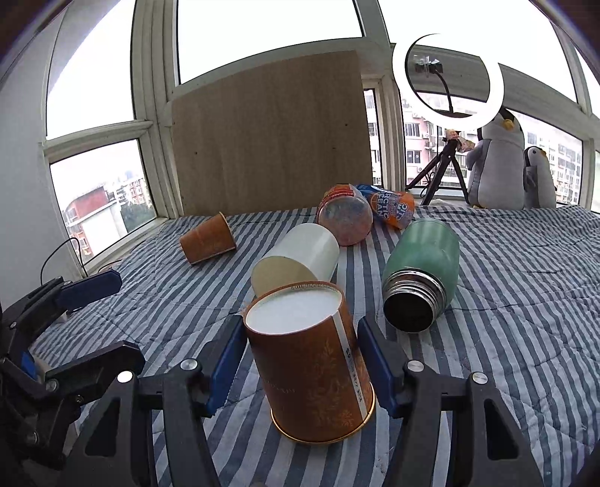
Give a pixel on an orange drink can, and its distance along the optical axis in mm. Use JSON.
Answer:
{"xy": [392, 204], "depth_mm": 350}

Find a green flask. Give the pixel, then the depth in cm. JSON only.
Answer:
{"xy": [424, 270], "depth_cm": 16.6}

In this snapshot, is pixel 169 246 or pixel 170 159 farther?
pixel 170 159

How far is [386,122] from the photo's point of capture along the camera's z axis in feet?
1.52

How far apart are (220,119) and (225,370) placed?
23.67 inches

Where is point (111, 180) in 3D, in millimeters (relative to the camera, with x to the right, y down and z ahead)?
(-574, -241, 491)

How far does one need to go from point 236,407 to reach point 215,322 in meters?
0.11

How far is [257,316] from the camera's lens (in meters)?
0.11

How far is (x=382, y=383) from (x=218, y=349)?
0.07 meters

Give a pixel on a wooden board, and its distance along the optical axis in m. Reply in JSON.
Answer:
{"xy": [270, 135], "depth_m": 0.482}

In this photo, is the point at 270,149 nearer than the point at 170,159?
Yes

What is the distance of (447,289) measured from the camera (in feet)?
0.53

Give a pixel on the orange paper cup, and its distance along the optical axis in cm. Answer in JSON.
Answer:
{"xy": [311, 363], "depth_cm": 9.0}

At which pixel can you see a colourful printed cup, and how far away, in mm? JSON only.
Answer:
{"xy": [345, 215], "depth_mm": 318}

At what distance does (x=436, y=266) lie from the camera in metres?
0.17

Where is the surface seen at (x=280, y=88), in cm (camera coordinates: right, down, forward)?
(-4.9, -40.0, 42.9)

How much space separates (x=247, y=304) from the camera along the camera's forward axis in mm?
254

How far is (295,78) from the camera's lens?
411 mm

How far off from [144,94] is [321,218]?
0.74m

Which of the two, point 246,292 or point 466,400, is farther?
point 246,292

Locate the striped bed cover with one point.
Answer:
(506, 318)

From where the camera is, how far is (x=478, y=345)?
148mm

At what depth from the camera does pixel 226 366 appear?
8.2 cm
